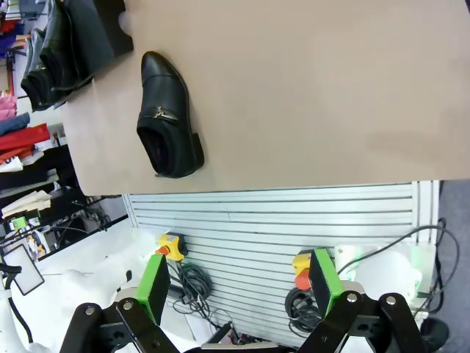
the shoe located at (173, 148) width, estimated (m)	0.099
